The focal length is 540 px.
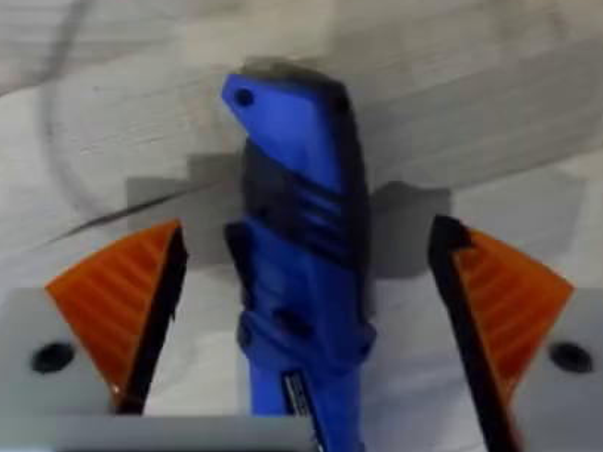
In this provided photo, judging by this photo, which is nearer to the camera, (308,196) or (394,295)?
(308,196)

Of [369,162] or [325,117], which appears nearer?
[325,117]

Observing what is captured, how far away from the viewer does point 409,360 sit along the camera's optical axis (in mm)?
260

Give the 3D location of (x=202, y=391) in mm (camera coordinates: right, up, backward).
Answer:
(-48, -80, -264)

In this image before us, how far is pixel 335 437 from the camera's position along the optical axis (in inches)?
8.98

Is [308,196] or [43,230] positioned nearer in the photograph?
[308,196]

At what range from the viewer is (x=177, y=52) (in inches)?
8.05

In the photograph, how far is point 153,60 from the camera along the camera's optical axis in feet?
0.673

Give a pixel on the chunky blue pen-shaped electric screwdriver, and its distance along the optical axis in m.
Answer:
(297, 266), 0.198 m

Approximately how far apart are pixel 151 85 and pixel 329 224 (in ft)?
0.289

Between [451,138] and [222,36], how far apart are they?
99mm

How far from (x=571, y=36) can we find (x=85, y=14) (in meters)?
0.184

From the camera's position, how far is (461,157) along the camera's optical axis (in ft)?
0.734

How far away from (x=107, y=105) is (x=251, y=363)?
4.69 inches

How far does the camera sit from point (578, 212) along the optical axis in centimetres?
23.4

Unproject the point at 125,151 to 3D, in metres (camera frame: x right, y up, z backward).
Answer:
(-0.071, 0.030, -0.218)

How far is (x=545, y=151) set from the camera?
0.224 meters

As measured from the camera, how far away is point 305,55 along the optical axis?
207 mm
